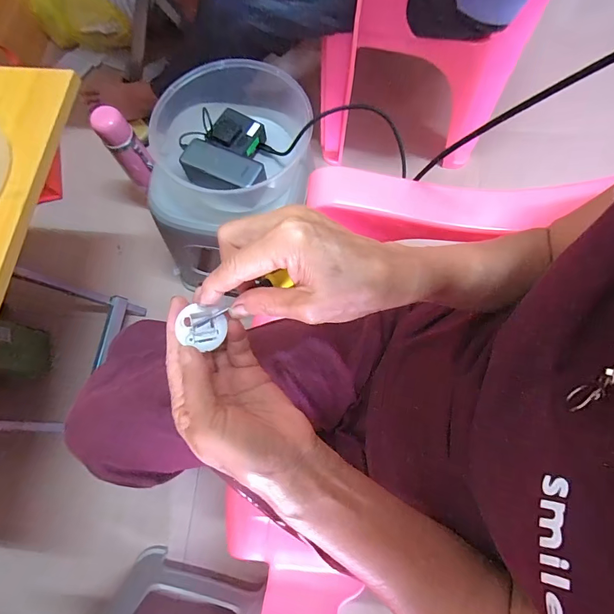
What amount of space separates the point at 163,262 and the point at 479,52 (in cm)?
81.0

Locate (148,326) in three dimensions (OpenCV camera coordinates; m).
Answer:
(-0.188, 0.023, 0.437)

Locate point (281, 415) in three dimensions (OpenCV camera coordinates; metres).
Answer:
(-0.016, 0.070, 0.239)

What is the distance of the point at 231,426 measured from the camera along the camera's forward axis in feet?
0.701

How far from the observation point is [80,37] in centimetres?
103.2

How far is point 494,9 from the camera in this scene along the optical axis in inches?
24.02

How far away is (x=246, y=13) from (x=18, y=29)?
93.4 centimetres

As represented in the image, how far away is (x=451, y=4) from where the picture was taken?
597mm

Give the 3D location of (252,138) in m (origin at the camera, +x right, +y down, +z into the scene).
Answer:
(-0.092, -0.282, 0.616)

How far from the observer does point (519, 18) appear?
63.3cm

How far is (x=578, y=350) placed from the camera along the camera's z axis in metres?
0.204

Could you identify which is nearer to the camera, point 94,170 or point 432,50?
point 432,50

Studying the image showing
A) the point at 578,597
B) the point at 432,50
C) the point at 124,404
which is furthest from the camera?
the point at 432,50

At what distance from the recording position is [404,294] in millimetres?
229

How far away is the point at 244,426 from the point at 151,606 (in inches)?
22.56

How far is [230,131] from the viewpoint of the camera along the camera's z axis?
1.983 ft

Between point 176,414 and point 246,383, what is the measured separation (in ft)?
0.163

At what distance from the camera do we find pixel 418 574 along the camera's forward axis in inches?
9.09

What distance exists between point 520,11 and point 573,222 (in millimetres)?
557

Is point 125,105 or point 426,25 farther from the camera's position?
point 125,105

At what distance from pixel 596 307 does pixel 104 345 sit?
807 millimetres

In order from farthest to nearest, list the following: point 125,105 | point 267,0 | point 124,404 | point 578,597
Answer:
point 125,105, point 267,0, point 124,404, point 578,597

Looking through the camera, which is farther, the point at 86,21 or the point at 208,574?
the point at 86,21
